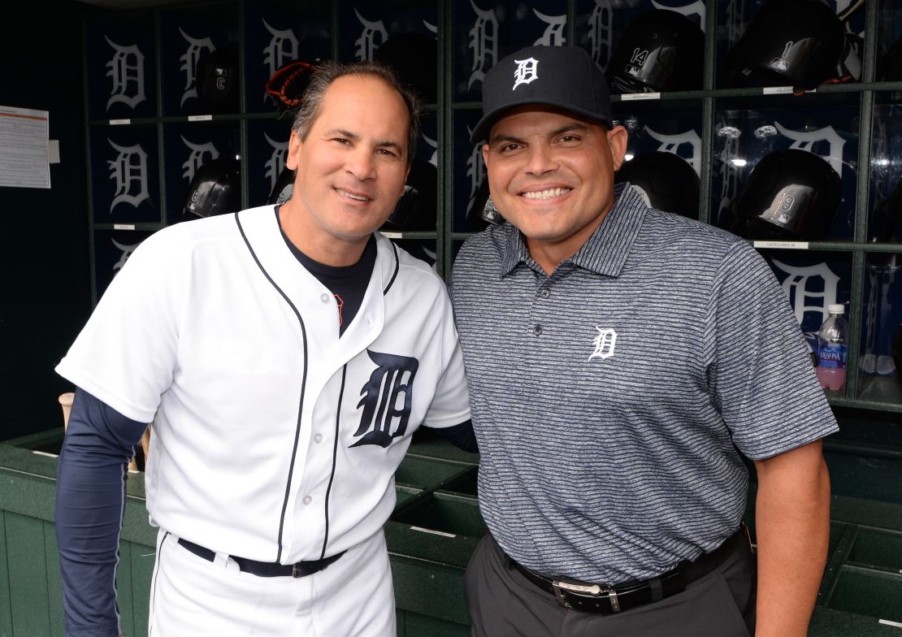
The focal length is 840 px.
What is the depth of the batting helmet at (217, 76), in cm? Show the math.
Opposite edges: (218, 49), (218, 113)
Physical span ≈ 25.2 cm
Apparent span = 113 - 49 = 64 px
Distance from the camera = focal length × physical span / apparent span = 840 × 25.2 / 64 = 330.8 cm
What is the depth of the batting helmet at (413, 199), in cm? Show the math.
Opposite edges: (427, 160), (393, 231)
Physical span ≈ 27.3 cm
Apparent span = √((427 - 393)² + (231 - 160)²) = 79 px
Distance from the camera = focal length × physical span / apparent span = 840 × 27.3 / 79 = 290.3 cm
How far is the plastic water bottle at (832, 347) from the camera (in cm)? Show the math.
Opposite edges: (835, 303), (831, 390)
Physical span ≈ 26.3 cm
Apparent span = √((835 - 831)² + (390 - 303)²) = 87 px
Distance from the camera = focal length × physical span / apparent span = 840 × 26.3 / 87 = 253.9 cm
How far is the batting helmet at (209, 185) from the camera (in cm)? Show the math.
Opposite edges: (213, 160), (213, 216)
Physical span ≈ 21.7 cm
Apparent span = 216 - 160 = 56 px
Distance from the camera = focal length × physical span / apparent span = 840 × 21.7 / 56 = 325.5 cm
